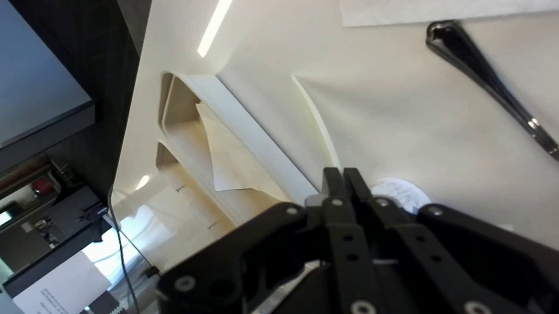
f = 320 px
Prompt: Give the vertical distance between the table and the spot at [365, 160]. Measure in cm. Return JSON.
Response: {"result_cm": 0.0}

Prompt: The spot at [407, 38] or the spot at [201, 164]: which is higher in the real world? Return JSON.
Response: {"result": "spot at [201, 164]"}

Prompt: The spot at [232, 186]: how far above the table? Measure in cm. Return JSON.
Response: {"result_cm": 2.3}

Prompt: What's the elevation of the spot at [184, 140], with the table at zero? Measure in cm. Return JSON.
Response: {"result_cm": 2.9}

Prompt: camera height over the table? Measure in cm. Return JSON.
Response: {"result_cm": 19.8}

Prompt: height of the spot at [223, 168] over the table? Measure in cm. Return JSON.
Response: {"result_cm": 2.0}

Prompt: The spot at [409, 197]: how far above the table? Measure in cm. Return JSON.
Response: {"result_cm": 1.5}

